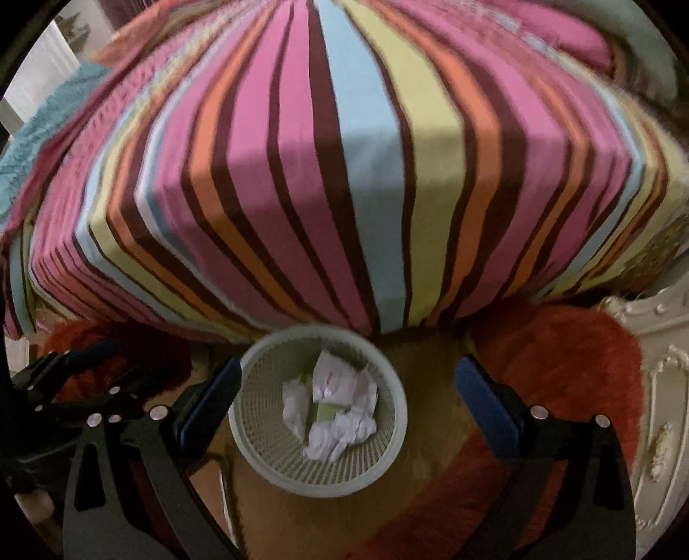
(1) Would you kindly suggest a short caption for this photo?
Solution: Wastebasket beside a colorful striped cover
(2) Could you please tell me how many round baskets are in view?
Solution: There is one round basket in view.
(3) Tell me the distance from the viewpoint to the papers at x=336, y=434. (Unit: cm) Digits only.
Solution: 37.5
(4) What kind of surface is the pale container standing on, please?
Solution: It is standing on a brownish floor, with reddish furry material nearby.
